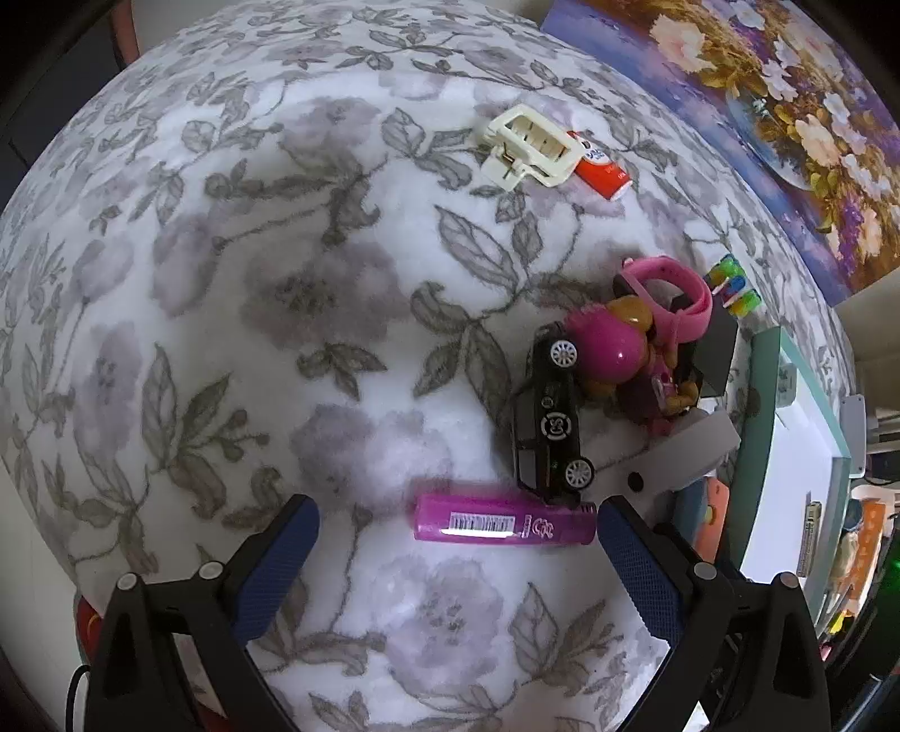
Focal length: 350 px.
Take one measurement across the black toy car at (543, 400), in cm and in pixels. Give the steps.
Real span ≈ 6.3 cm
Endpoints: (534, 337), (559, 504)
Span in pixels = √((559 - 534)² + (504 - 337)²) = 169 px
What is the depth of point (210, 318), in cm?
12.3
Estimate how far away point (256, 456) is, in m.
0.121
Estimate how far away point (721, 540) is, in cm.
15.8
